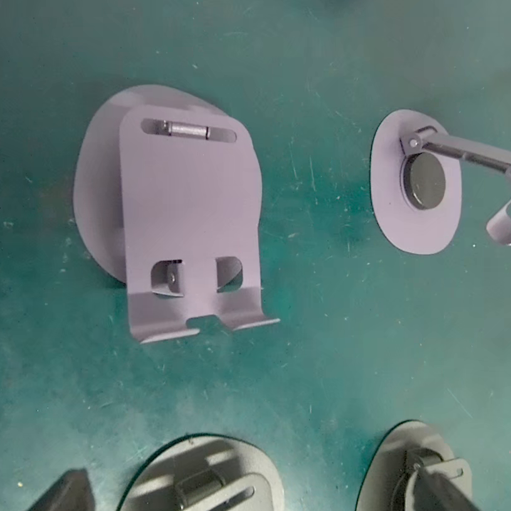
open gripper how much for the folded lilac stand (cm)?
7.7
